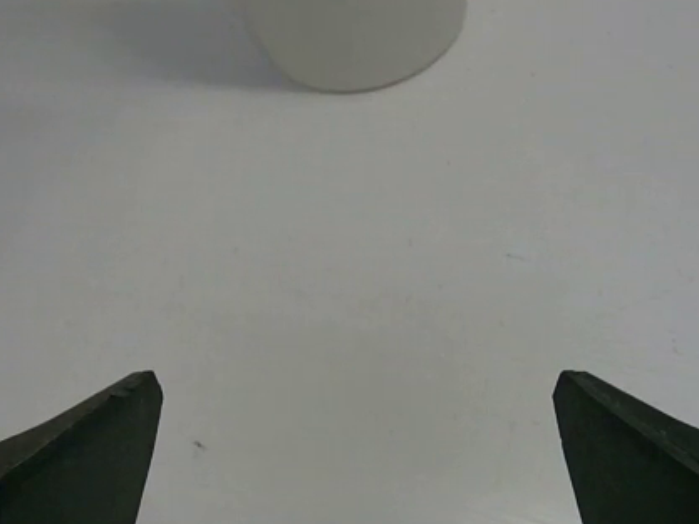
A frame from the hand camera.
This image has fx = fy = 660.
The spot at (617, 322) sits thirty-four centimetres from the camera.
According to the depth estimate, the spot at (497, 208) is thirty-nine centimetres from the camera.
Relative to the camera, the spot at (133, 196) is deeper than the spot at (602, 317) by eleven centimetres.
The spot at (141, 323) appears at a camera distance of forty centimetres.
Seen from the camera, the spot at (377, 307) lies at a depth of thirty-seven centimetres.
